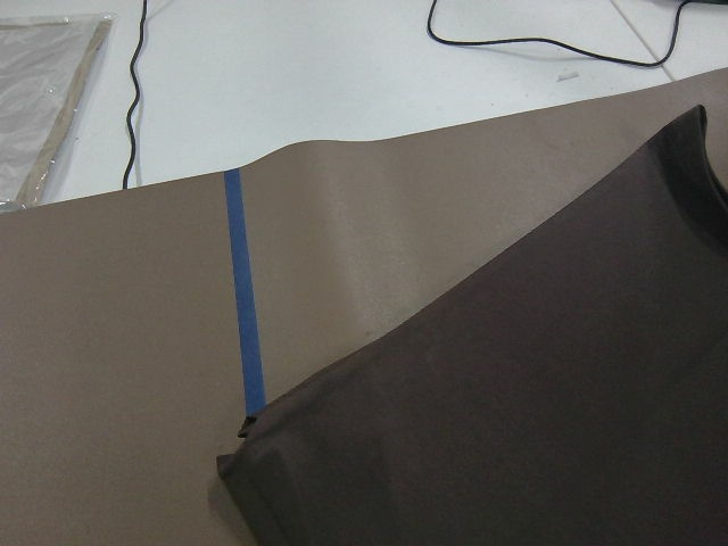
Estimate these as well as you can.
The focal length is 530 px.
Looking at this photo, what's the depth of the spot at pixel 529,286, in m? Return JSON.
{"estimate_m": 0.285}
Estimate the camera's range to the spot at pixel 125,270. I need it in m. Return JSON.
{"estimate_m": 0.305}
what depth is the spot at pixel 140,182 at
I need it in m. Return JSON.
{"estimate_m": 0.478}
Distance from camera to the spot at pixel 631,489: does it exceed 0.56m? Return JSON.
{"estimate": false}
Could you tell me how far apart the spot at pixel 697,458 and the spot at pixel 631,489 really are, in m? Return JSON.
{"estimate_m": 0.034}
What's the z-distance of the spot at pixel 73,350 from the camera, in m? Return JSON.
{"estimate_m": 0.280}
In this picture, how far from the camera is the spot at pixel 288,22, in m? Return JSON.
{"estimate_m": 0.591}
